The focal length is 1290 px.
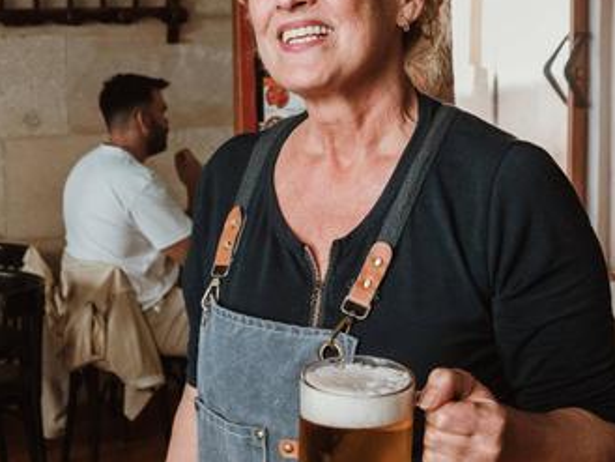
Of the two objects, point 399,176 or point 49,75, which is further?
point 49,75

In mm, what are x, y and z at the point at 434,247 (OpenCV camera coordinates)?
(145, 19, 1476)

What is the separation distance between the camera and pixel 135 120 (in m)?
5.45

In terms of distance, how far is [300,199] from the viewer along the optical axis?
1637 mm

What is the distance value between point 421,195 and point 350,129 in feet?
0.55

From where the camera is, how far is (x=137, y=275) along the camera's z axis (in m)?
5.44

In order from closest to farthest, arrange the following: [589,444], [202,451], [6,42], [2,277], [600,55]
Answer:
[589,444], [202,451], [2,277], [6,42], [600,55]

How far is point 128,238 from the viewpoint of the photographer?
538cm

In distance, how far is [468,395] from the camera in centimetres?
127

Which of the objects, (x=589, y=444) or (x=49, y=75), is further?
(x=49, y=75)

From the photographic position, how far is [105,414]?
247 inches

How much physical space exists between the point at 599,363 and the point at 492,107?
8136 mm

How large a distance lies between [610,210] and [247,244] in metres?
7.64

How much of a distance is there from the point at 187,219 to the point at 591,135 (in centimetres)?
443

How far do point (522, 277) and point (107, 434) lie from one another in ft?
16.1

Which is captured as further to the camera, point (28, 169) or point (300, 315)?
point (28, 169)

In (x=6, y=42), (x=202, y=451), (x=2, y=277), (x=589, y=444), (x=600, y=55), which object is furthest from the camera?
(x=600, y=55)

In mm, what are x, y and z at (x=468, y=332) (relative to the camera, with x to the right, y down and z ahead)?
(180, 113, 1454)

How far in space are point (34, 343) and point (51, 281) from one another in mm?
732

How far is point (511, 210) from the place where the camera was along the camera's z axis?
1435 millimetres

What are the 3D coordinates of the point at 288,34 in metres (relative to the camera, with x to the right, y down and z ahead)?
(-0.02, -0.24, 1.56)

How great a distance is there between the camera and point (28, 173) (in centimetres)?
611

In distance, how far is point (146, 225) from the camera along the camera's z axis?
529cm
